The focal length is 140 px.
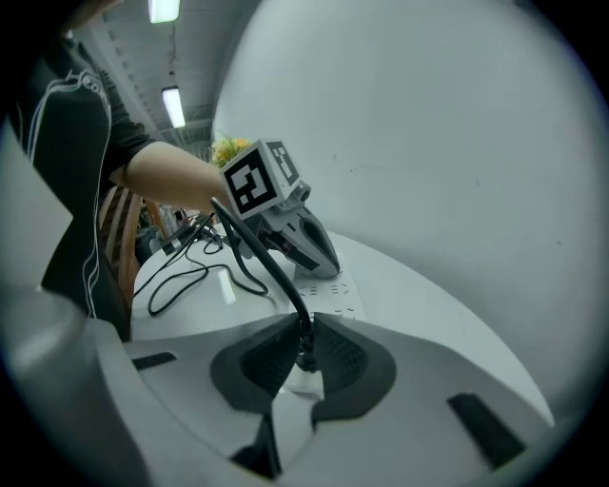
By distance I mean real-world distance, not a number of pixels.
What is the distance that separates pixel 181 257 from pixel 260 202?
0.45 metres

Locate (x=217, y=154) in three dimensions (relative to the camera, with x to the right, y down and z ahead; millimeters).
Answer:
(-282, -281, 374)

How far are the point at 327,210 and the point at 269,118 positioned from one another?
53.7 cm

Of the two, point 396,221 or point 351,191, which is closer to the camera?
point 396,221

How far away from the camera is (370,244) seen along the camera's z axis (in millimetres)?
366

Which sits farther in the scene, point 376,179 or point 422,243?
point 376,179

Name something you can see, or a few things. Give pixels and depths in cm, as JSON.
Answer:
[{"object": "strip", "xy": [328, 290], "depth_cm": 19.0}]

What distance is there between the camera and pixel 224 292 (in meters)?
0.24

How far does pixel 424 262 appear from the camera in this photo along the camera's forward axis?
25.9cm

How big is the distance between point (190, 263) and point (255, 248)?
0.40 meters

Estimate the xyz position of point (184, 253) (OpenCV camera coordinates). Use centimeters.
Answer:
(-41.3, 3.8, 40.2)

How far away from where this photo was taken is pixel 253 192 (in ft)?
0.42

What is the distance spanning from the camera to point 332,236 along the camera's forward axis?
42.7 centimetres

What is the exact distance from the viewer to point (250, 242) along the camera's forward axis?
8.2cm

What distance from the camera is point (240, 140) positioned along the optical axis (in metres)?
0.38

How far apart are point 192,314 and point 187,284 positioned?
8.7 centimetres

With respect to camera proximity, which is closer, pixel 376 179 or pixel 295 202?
pixel 295 202

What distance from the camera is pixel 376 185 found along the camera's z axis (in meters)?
0.30
